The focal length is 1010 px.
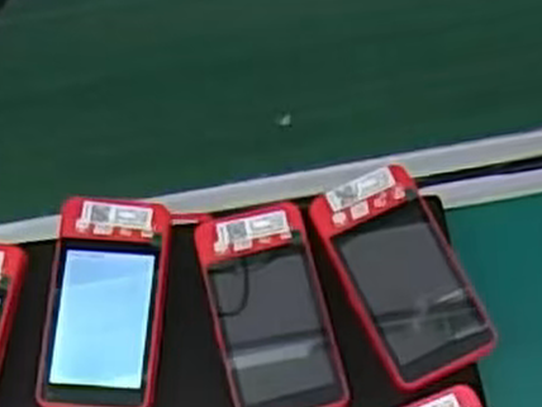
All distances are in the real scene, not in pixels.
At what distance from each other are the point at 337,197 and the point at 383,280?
0.05m

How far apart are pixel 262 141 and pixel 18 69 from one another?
171 millimetres

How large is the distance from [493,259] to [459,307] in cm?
6.5

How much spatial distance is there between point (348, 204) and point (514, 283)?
0.390 feet

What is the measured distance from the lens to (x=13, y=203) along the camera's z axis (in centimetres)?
71.8

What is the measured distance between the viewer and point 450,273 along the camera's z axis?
1.852ft

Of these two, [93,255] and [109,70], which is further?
[109,70]

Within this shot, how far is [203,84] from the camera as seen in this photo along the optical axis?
67.5cm

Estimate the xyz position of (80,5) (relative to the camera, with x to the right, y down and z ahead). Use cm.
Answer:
(-12.5, -12.9, 66.7)

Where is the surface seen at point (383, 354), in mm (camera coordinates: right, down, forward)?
(62, 83, 555)

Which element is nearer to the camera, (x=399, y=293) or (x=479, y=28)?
(x=399, y=293)

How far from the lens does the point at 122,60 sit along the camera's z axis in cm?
67.5

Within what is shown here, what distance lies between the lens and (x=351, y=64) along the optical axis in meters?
0.69

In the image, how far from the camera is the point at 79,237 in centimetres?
57.6

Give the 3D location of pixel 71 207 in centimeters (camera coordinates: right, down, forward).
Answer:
(-11.3, 0.2, 57.8)

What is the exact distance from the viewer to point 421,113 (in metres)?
0.69

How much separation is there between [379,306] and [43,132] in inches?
10.90

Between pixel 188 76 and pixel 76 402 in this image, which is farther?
pixel 188 76

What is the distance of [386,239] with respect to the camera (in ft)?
1.87

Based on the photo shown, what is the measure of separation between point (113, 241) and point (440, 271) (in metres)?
0.18

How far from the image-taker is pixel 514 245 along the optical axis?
612mm
